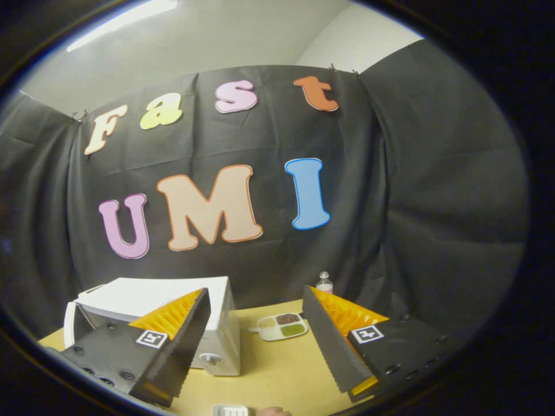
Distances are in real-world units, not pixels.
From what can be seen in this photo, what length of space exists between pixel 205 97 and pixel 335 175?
70.8cm

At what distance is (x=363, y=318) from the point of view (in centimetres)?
8.5

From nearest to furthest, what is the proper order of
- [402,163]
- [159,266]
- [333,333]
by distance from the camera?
1. [333,333]
2. [159,266]
3. [402,163]

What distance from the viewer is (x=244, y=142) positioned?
0.682m

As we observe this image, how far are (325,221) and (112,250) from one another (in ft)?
3.125

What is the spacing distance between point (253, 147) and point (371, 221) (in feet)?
2.125

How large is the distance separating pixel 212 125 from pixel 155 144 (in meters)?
0.262

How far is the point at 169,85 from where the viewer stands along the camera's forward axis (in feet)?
2.054

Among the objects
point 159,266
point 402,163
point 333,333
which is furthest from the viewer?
point 402,163

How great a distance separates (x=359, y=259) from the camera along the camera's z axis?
0.798m

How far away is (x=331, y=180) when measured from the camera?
0.766m

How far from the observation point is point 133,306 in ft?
0.879

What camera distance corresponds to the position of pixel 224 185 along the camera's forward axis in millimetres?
661

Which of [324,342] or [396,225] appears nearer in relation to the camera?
[324,342]

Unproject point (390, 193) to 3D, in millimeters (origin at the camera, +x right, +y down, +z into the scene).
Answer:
(558, -84, 787)

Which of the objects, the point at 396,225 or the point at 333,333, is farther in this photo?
the point at 396,225

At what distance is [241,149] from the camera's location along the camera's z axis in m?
0.680

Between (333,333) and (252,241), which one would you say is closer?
(333,333)

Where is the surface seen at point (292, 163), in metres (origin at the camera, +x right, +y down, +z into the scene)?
(0.064, -0.199, 0.720)

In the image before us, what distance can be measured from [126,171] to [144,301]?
61.0cm

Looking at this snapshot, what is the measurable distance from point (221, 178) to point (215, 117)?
12.22 inches

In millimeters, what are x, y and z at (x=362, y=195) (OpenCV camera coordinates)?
(383, -64, 773)

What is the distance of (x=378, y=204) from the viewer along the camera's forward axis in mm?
797
